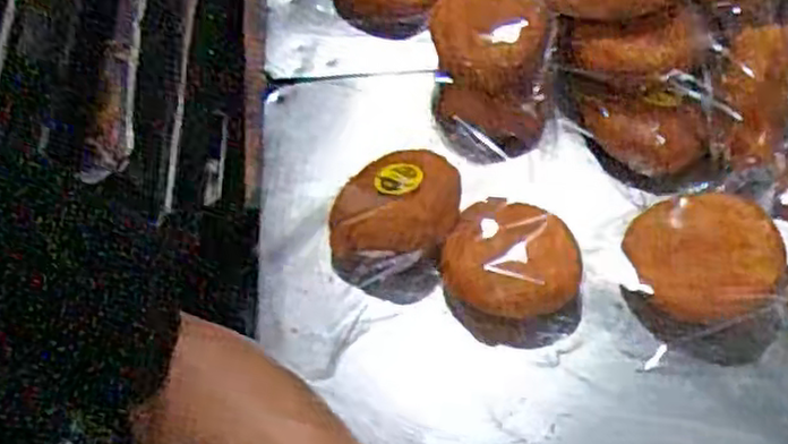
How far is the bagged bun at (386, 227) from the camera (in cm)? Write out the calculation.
Opposite edges: (399, 150), (399, 304)
Physical span: about 11.4 cm
Span in the image = 304 - 150 = 154 px
Focal length: about 800 px
Depth = focal length * physical span / span in the image = 800 * 11.4 / 154 = 59.2 cm
